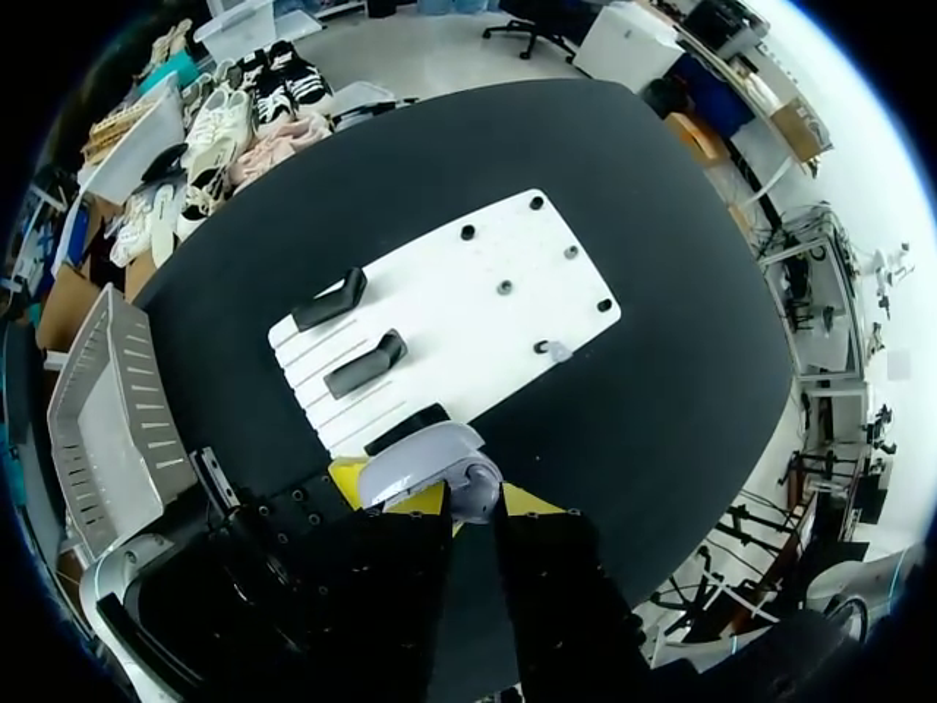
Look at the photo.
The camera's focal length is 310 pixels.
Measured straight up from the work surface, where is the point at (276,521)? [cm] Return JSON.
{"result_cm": 14.7}
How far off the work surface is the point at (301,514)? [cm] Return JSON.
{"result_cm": 14.6}
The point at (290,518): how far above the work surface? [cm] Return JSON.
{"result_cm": 14.6}
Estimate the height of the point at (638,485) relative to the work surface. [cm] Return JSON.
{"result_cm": 0.0}
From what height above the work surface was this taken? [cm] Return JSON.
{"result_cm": 26.0}
